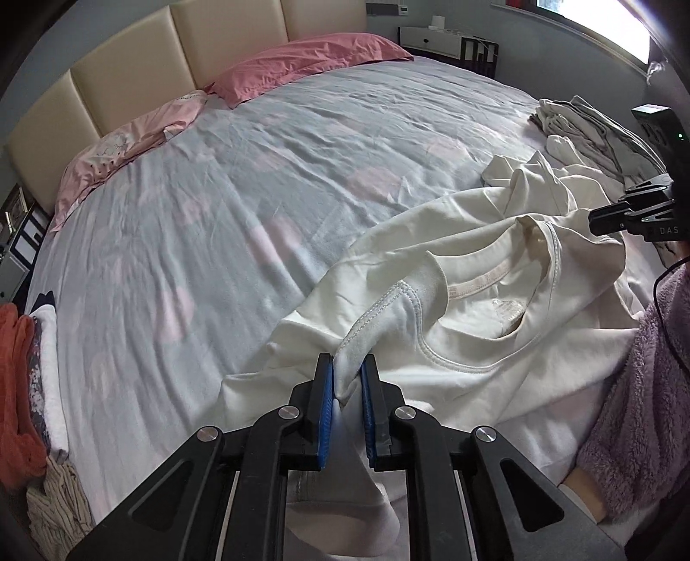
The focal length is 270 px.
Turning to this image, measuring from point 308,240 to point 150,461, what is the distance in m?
0.293

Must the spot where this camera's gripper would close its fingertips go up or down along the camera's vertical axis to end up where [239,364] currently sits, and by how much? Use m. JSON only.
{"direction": "down", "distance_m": 0.029}

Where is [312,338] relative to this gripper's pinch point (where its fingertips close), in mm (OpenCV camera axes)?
(-21, -6, 33)

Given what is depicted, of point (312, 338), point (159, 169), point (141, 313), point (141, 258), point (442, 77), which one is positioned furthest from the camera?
point (442, 77)

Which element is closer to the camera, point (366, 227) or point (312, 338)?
point (312, 338)

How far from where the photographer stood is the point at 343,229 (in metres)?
0.286

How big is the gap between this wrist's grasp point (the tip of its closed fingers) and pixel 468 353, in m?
0.083

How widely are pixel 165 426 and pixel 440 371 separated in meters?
0.245

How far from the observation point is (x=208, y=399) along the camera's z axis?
200mm

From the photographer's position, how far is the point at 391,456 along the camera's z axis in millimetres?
65

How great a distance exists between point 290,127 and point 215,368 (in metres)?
0.449

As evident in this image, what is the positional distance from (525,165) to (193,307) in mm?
414

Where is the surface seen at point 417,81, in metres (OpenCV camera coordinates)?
(0.203, -0.593, 0.552)

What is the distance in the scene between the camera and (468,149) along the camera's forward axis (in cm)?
34.9

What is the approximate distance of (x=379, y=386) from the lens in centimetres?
9.4

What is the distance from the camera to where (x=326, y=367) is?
107 mm

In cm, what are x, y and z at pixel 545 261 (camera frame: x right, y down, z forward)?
(18.0, -2.8, 18.8)

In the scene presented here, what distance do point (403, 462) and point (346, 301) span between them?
0.503 feet

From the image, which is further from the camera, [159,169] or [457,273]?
[159,169]

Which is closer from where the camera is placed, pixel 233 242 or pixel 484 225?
pixel 484 225

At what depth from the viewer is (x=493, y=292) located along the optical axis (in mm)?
181

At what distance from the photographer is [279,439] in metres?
0.065

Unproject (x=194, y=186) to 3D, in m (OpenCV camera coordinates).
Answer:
(-0.262, -0.184, 0.380)

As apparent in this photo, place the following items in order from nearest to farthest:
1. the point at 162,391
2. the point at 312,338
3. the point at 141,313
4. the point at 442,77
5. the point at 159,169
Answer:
the point at 312,338
the point at 162,391
the point at 141,313
the point at 159,169
the point at 442,77

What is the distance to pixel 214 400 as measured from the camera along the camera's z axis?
0.199 meters

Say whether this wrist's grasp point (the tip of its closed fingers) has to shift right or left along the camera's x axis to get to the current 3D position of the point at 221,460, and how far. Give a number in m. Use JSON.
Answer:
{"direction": "left", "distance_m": 0.036}

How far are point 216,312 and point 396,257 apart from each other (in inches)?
7.23
